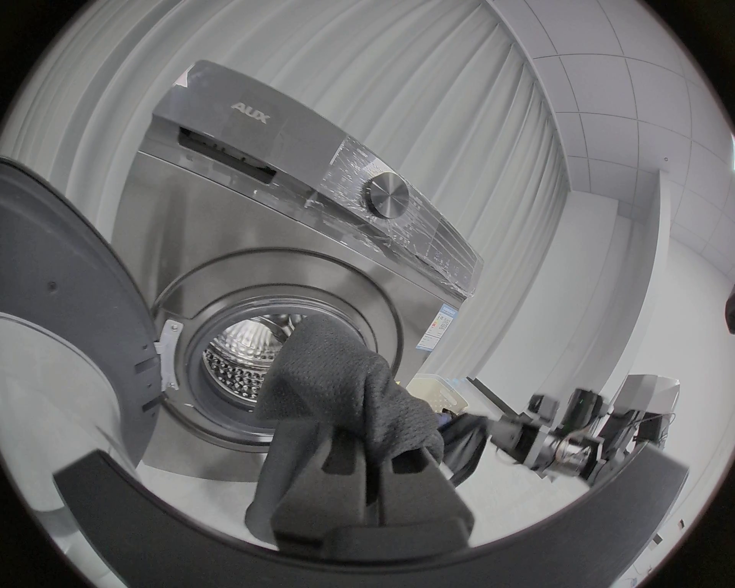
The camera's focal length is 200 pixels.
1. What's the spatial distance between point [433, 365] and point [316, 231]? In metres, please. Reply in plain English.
The segment joining point [433, 365] and point [316, 231] has a length of 1.63 metres.
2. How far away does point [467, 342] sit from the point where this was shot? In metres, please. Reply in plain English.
Point [467, 342] has a depth from the camera of 1.70 metres.
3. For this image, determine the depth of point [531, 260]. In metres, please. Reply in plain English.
The camera depth at point [531, 260] is 1.70 metres.
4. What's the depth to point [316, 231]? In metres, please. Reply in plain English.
From the lens, point [316, 231] is about 0.23 metres away.
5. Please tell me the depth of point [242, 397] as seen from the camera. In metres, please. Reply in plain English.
The distance between the lens and point [242, 397] is 0.37 metres.
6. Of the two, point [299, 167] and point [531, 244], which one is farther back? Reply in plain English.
Of point [299, 167] and point [531, 244], the more distant from the viewpoint is point [531, 244].
